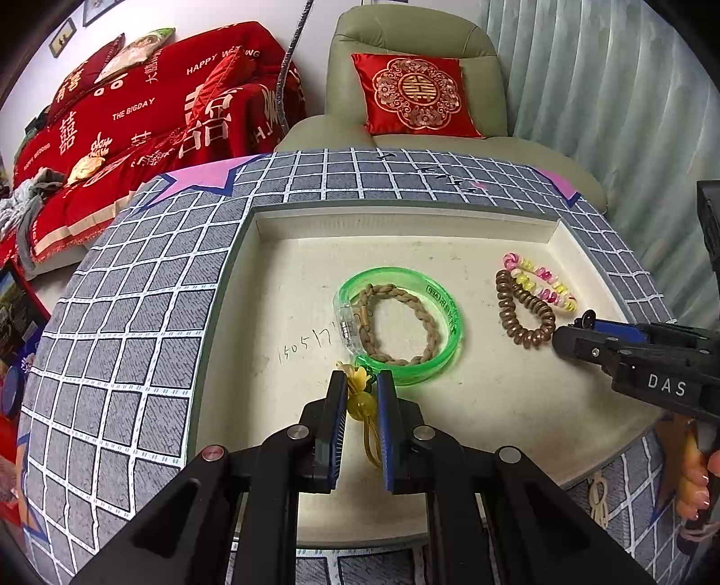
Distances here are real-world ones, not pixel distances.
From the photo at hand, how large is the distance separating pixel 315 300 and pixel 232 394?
8.0 centimetres

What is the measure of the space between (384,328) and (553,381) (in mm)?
120

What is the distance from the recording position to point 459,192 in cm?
29.2

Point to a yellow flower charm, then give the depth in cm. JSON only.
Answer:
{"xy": [359, 396], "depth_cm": 11.4}

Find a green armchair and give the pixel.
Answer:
[405,45]

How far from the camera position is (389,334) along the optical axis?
166 millimetres

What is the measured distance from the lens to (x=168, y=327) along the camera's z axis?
16.4cm

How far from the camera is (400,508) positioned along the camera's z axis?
0.106 metres

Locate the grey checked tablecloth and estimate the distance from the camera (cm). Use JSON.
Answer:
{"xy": [135, 288], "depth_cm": 18.5}

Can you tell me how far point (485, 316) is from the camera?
177 mm

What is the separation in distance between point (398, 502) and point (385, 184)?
0.968 ft

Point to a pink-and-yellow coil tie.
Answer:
(540,281)

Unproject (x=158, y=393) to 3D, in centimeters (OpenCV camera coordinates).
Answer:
(-12.9, 5.4, 13.4)

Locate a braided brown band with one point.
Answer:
(405,297)

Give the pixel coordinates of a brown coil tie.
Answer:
[522,315]

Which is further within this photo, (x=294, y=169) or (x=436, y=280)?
(x=294, y=169)

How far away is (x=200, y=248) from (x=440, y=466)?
9.78 inches

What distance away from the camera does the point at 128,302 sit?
17.6 cm

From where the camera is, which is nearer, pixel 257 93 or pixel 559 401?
pixel 559 401

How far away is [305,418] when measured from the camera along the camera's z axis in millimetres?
85

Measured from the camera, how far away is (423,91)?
70.6 cm

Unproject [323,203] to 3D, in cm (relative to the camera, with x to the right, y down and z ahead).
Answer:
(-3.1, -8.1, 20.3)

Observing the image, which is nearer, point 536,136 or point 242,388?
point 242,388
